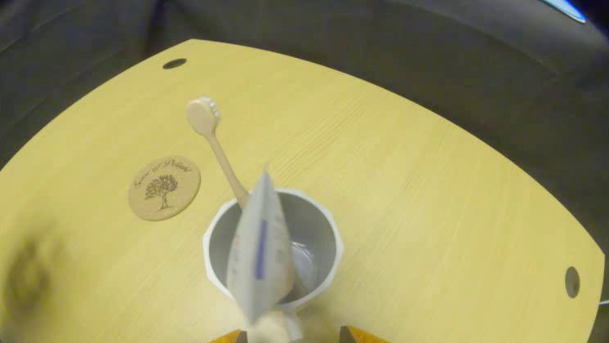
> Need the farther of the surface at (348, 144) and the pale wooden desktop located at (435, 207) from the camera.
The surface at (348, 144).
> What depth does the camera see the surface at (115, 193) at?
27.9 centimeters.
> how far past the surface at (175, 271) is the surface at (445, 234), depth-wise
4.2 centimeters.
> Work out which of the surface at (241, 173) and the surface at (455, 278) is closer to the camera.
The surface at (455, 278).
